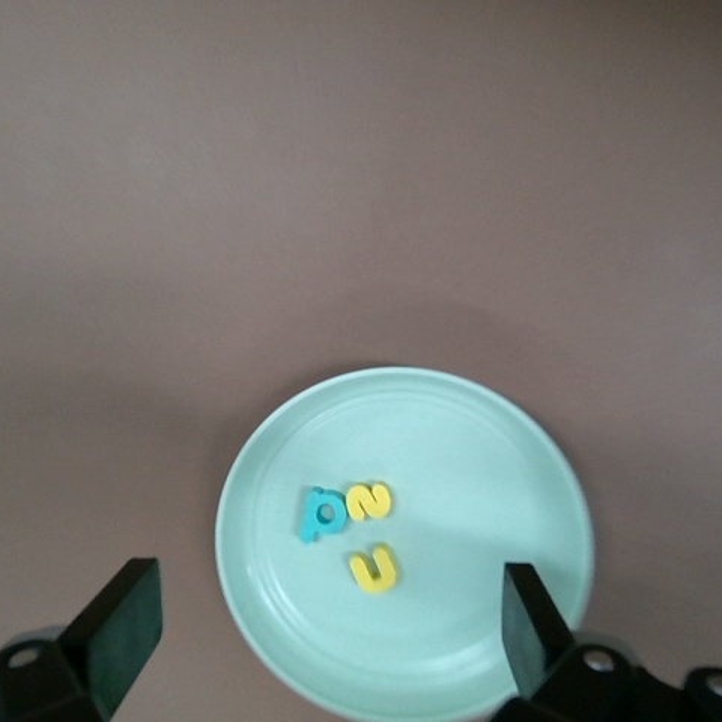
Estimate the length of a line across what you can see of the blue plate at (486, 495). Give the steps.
Real size: about 20.2 cm
Opposite edges: (281, 677), (520, 411)
Size in pixels = sqrt((520 - 281)^2 + (677 - 411)^2) = 358 px
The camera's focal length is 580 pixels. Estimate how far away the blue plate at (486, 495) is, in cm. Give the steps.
Depth = focal length * real size / size in pixels = 580 * 20.2 / 358 = 32.7 cm
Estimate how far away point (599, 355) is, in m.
0.32
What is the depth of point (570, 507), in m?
0.31
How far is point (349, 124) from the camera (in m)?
0.32
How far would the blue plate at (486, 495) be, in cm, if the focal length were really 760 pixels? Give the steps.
Depth = focal length * real size / size in pixels = 760 * 20.2 / 358 = 42.9 cm
